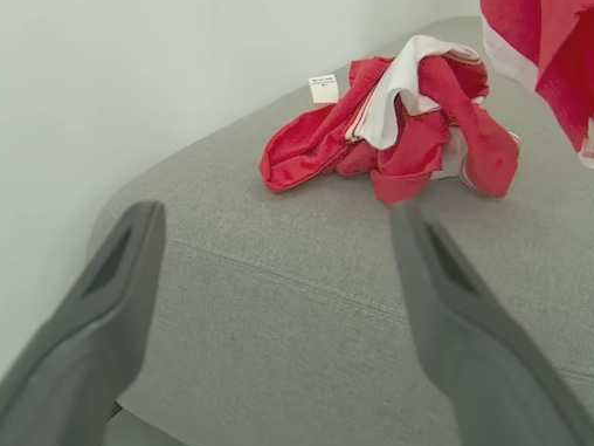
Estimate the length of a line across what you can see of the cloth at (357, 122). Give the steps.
Physical size ≈ 17.4 cm
Edge pixels: (282, 127), (488, 114)
Size in pixels = √((488 - 282)² + (127 - 114)²) = 206 px
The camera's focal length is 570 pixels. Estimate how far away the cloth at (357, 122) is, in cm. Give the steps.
Distance from the camera = focal length · physical size / size in pixels = 570 · 17.4 / 206 = 48.1 cm
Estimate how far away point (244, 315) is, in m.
0.439
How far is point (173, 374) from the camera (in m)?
0.499
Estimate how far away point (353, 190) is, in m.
0.479
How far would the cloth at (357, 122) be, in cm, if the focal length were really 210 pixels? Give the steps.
Distance from the camera = focal length · physical size / size in pixels = 210 · 17.4 / 206 = 17.7 cm
